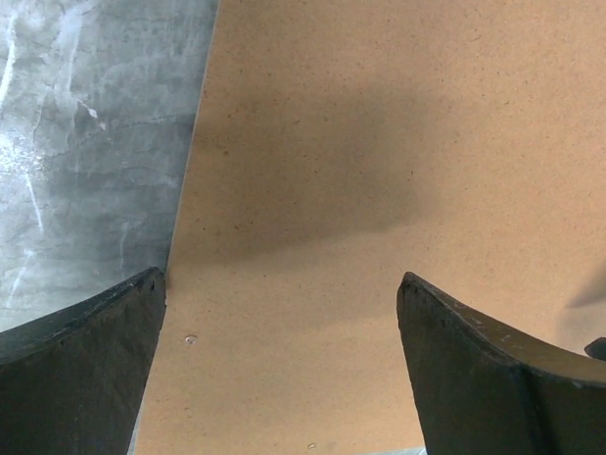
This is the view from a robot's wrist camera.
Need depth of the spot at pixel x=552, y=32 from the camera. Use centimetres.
Close to 15.5 cm.

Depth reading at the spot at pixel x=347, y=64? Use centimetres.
About 13.7 cm.

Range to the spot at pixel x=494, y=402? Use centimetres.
Its depth is about 7.6 cm.

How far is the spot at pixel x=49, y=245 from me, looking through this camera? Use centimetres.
Maybe 13.7 cm.

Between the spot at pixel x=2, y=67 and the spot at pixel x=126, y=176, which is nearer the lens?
I'd say the spot at pixel x=2, y=67.

